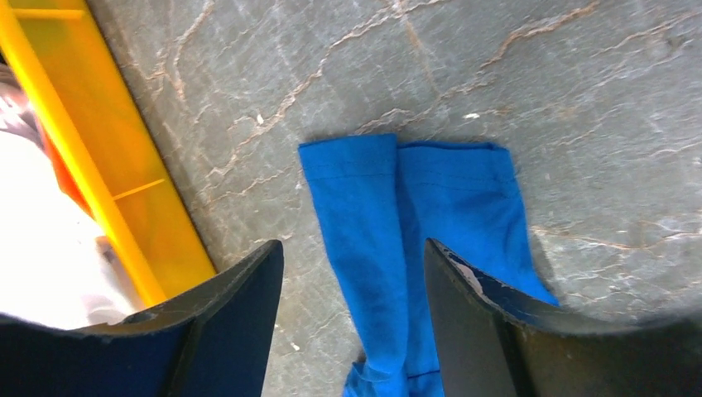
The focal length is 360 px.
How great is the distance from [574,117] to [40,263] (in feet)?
1.29

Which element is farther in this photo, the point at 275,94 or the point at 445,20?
the point at 275,94

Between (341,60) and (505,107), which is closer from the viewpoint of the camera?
(505,107)

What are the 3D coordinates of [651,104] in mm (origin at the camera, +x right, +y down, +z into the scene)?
(95, -31, 114)

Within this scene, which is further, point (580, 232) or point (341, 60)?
point (341, 60)

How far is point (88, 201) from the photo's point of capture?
9.19 inches

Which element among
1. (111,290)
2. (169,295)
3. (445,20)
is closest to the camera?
(445,20)

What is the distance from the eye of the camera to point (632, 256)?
0.14 m

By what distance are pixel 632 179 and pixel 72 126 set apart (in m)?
0.30

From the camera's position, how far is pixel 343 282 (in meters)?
0.19

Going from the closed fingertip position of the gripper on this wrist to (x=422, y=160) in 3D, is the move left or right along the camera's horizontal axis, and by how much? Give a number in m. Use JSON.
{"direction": "right", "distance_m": 0.031}

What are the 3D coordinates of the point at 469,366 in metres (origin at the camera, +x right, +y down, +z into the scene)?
(0.028, 0.041, 0.087)

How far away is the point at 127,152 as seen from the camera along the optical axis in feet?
0.84

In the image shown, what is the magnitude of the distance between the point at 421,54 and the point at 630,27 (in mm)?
69

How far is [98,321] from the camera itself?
22.8cm

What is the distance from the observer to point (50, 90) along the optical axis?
0.717 ft

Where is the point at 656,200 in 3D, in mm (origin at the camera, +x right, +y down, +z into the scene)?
(105, 0, 124)

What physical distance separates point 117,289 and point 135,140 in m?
0.11

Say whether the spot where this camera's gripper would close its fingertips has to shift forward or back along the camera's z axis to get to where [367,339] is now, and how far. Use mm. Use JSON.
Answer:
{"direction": "forward", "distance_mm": 32}

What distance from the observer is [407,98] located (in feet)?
0.52

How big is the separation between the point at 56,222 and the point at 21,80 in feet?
0.37

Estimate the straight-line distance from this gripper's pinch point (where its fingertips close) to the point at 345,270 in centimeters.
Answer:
4.2

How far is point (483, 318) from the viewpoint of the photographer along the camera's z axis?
0.253ft

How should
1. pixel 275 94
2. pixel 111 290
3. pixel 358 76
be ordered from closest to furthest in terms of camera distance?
pixel 358 76
pixel 275 94
pixel 111 290

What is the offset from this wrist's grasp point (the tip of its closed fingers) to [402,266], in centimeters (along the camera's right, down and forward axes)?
(2.4, 1.4, 2.6)

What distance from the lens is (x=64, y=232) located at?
10.74 inches

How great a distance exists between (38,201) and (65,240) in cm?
3.4
